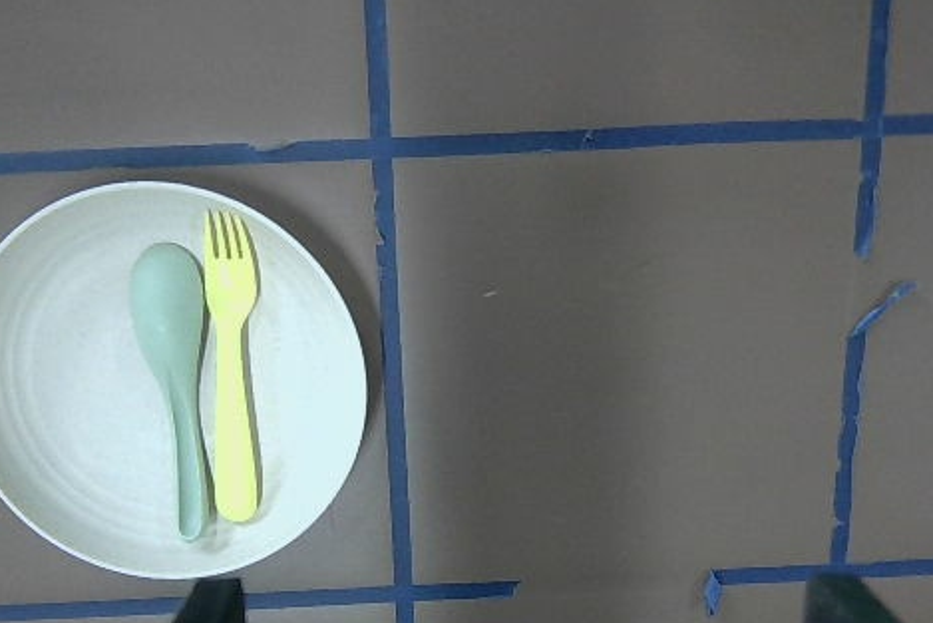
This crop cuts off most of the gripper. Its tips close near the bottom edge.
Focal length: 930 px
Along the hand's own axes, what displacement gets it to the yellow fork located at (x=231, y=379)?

left: 12.9 cm, down: 2.7 cm and forward: 30.1 cm

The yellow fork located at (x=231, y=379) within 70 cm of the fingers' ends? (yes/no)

yes

